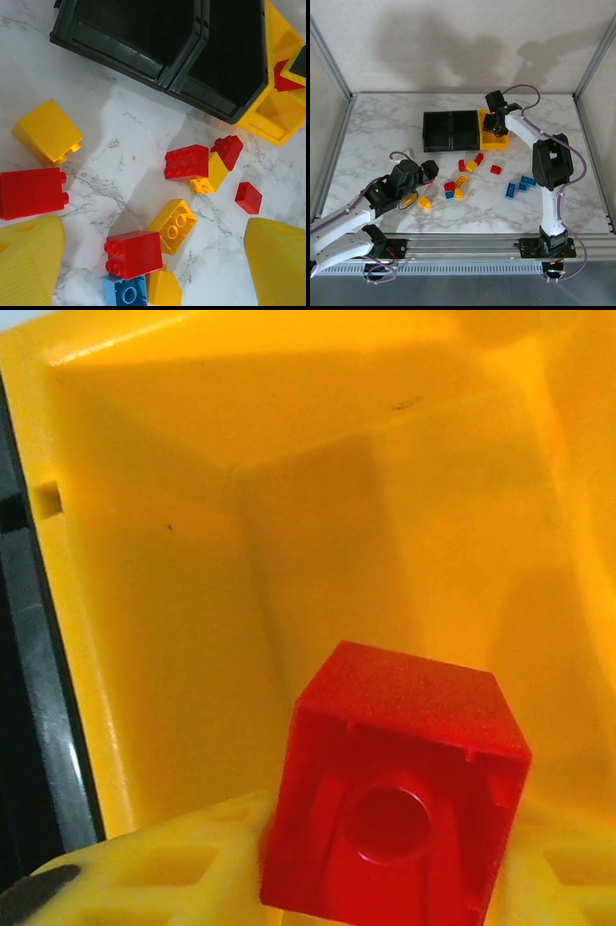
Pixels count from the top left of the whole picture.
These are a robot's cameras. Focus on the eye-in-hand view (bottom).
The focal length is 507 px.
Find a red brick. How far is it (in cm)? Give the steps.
Position in the image: (399, 785)
Edges: (283, 767), (513, 821)
Span in pixels = √((513 − 283)² + (821 − 767)²) = 236 px
Actual span ≈ 3.3 cm
Distance from the camera = focal length × actual span / span in pixels = 507 × 3.3 / 236 = 7.1 cm
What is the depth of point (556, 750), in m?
0.154
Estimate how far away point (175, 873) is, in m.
0.072
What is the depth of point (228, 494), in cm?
16.4
